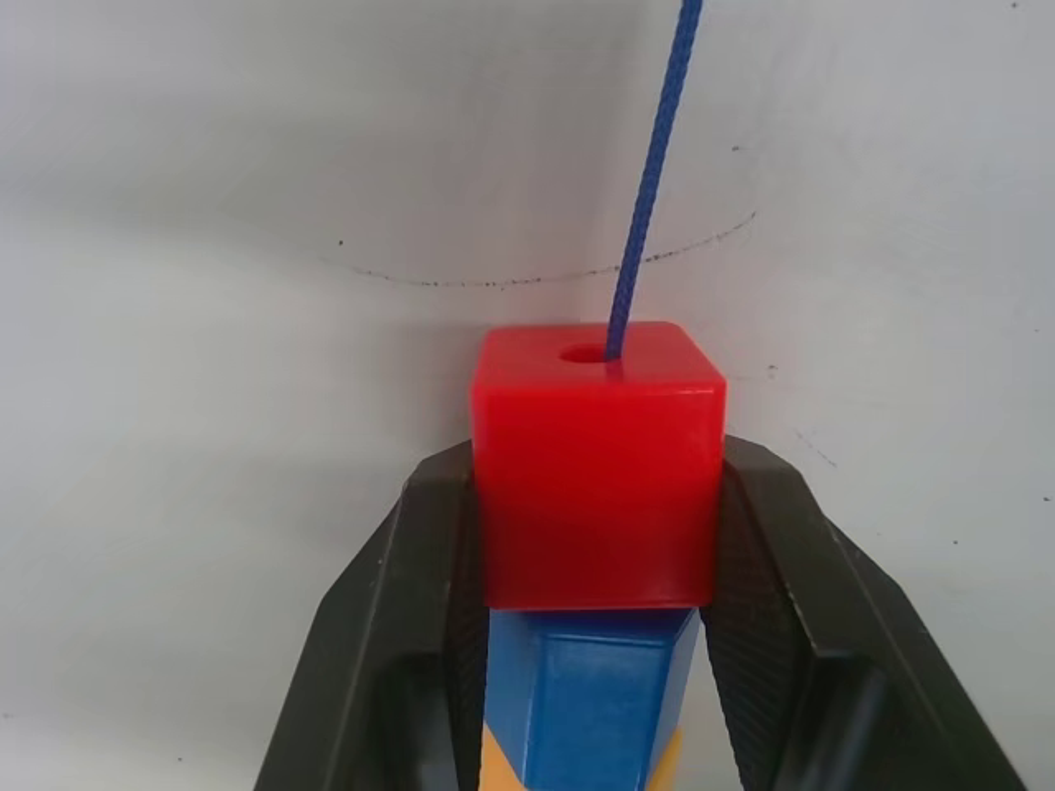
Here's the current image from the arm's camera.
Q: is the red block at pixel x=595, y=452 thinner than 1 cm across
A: no
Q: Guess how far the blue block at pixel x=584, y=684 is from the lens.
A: Looks like 8.9 cm.
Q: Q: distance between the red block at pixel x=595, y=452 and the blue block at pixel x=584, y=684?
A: Somewhere around 3.6 cm.
